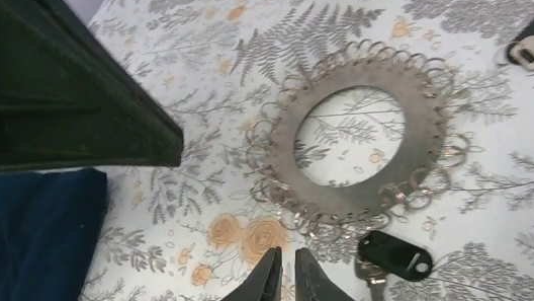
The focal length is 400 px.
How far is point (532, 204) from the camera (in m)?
0.219
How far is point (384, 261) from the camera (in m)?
0.241
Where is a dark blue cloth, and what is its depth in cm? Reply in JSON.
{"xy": [34, 224], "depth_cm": 38.7}
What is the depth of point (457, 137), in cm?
25.7
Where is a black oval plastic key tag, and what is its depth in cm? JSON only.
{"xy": [401, 258], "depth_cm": 23.8}
